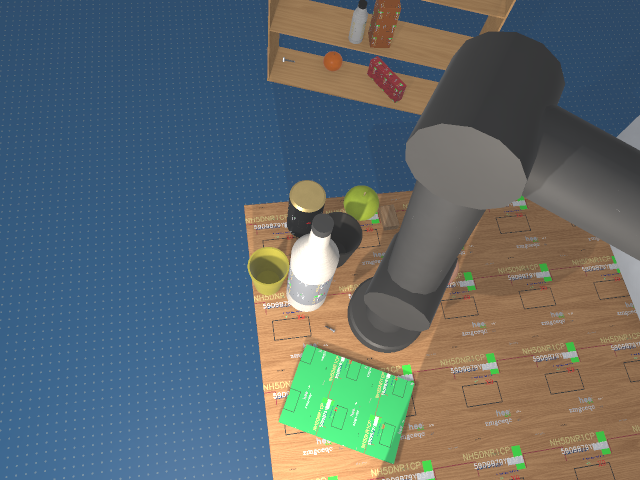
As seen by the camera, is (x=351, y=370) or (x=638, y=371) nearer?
(x=351, y=370)

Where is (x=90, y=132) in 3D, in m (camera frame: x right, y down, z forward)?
(-0.852, -0.399, 1.984)

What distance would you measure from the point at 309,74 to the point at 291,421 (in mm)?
1623

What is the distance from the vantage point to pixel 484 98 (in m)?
0.431

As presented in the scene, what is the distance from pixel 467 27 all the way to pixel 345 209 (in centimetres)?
172.6

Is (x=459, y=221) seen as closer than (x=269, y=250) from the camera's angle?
Yes

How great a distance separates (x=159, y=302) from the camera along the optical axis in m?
1.749

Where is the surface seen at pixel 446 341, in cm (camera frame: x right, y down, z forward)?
(23.7, 19.0, 100.0)

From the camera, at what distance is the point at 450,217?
0.565 m

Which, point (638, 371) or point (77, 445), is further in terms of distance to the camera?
point (77, 445)

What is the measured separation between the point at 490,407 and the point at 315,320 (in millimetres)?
350

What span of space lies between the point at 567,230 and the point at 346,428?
0.625 metres

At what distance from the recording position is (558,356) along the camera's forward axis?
39.76 inches

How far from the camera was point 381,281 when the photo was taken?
30.99 inches

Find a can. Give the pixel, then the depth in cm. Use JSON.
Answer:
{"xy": [304, 206], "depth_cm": 94.8}

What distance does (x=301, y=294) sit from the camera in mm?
913

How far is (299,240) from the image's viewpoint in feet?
2.734

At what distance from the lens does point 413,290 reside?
2.482 ft

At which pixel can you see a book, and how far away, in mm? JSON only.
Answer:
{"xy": [348, 403], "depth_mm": 925}
